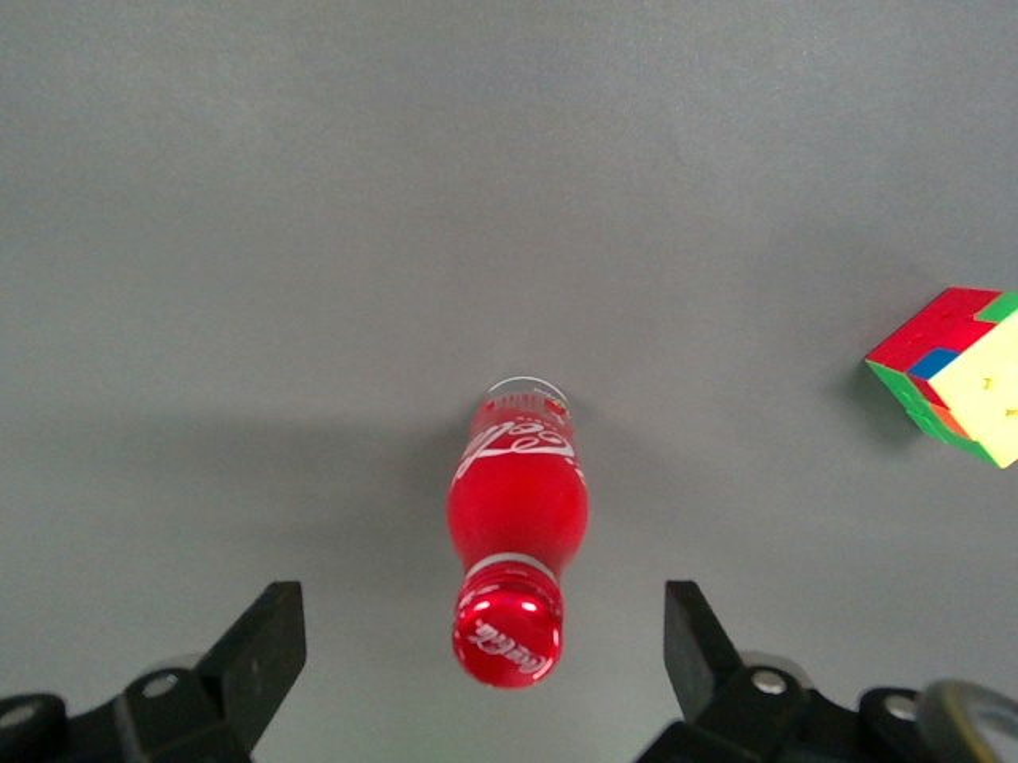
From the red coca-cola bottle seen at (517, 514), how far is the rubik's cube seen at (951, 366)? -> 20.8 cm
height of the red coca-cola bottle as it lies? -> 17.9 cm
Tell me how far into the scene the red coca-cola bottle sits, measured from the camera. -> 19.0 cm
